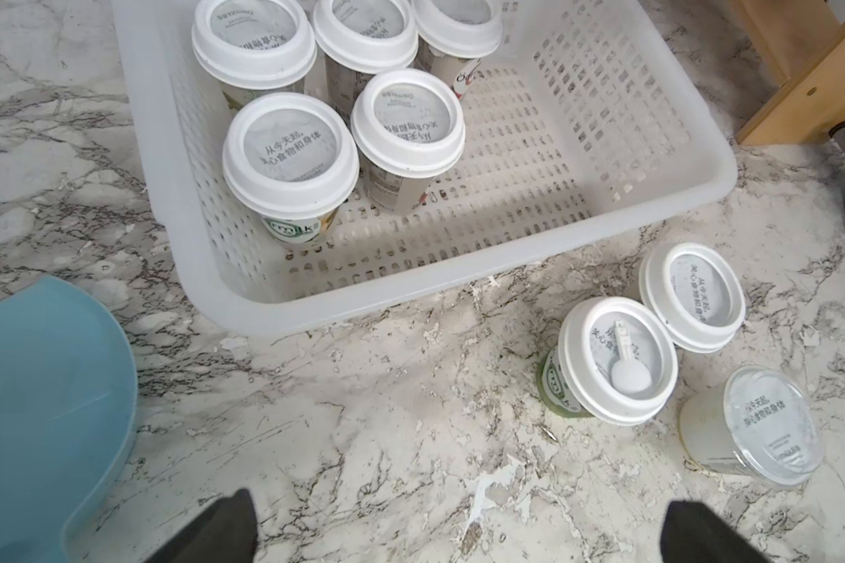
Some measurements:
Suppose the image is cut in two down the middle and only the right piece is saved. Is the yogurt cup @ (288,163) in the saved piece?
No
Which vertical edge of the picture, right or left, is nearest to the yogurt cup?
Left
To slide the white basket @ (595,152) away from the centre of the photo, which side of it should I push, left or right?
Left
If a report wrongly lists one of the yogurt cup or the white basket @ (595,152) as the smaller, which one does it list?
The white basket
